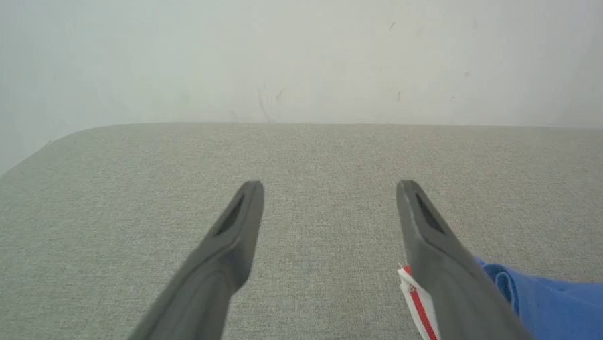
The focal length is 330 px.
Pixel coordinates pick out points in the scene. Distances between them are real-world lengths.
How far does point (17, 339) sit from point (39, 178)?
0.749 feet

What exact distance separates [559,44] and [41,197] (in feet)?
2.60

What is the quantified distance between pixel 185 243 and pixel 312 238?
10.2 cm

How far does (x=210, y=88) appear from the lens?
638 millimetres

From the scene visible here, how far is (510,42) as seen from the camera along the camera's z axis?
1.774ft

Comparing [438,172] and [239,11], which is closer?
[438,172]

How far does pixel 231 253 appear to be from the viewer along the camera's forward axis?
8.0 centimetres

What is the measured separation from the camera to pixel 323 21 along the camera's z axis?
0.55 m

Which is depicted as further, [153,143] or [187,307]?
[153,143]

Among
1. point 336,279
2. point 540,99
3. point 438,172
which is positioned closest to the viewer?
point 336,279

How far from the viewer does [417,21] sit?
534 mm

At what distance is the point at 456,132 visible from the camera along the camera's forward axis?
1.410ft

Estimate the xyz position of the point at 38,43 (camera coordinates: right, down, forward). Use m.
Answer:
(-0.466, -0.224, 0.610)

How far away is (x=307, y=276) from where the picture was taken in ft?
0.80

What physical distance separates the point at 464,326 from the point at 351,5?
561mm

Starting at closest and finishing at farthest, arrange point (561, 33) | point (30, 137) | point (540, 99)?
point (561, 33)
point (540, 99)
point (30, 137)

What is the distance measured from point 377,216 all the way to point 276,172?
12.5 centimetres

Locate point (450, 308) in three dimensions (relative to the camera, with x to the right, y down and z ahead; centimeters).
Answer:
(3.0, 2.8, 6.6)

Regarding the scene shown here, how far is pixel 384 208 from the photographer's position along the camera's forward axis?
0.974 ft

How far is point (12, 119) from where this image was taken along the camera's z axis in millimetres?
711

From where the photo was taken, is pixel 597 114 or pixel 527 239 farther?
pixel 597 114

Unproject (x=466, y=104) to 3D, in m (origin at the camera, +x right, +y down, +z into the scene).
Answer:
(0.324, -0.128, 0.618)

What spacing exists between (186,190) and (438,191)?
247 mm
